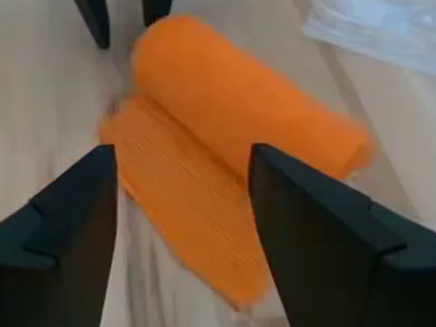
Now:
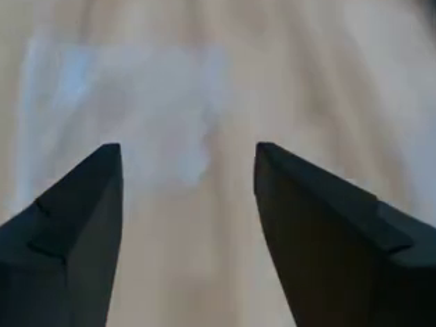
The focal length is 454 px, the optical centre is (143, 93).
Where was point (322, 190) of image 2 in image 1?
on the gripper
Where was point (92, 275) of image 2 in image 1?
on the gripper
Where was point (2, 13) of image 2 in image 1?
out of view
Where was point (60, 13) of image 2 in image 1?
out of view
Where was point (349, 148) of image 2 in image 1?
out of view
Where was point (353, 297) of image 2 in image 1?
on the gripper
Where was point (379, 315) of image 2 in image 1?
on the gripper
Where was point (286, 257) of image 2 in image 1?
on the gripper
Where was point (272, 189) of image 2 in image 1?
on the gripper
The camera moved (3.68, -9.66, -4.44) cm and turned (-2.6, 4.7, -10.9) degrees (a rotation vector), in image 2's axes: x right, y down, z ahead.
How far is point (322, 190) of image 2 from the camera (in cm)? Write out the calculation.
Match in image 1: it moves with the camera, so can't triangulate
Depth ≈ 7.9 cm
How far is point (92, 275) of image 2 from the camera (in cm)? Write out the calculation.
Match in image 1: it moves with the camera, so can't triangulate
Depth ≈ 7.6 cm
